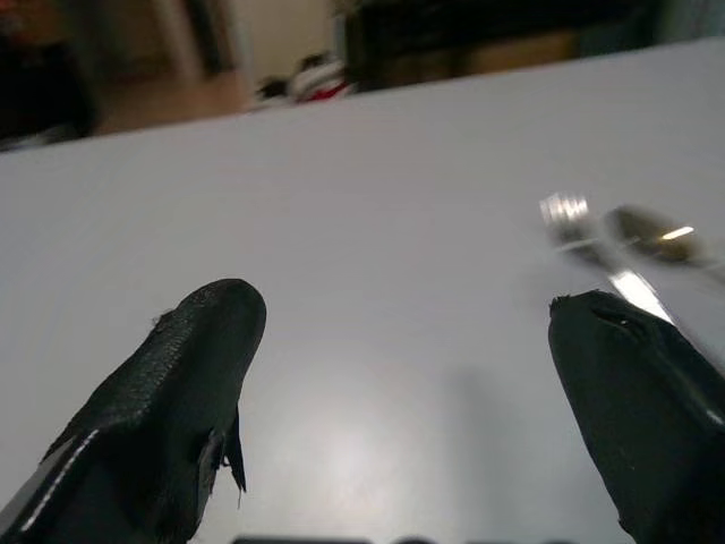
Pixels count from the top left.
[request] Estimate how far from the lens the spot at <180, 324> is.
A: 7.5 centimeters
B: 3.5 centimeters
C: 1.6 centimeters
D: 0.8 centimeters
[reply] A
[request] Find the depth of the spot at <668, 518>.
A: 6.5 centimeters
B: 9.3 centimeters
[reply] A
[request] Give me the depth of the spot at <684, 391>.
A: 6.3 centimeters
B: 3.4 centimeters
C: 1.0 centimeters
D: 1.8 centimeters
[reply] A
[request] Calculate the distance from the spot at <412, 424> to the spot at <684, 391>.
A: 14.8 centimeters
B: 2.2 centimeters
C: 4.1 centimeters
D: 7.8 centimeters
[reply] A
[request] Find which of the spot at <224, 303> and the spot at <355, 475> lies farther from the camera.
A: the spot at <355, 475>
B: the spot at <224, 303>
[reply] A
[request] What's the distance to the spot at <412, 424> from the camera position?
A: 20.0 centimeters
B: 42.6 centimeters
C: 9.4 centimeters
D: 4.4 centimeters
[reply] A
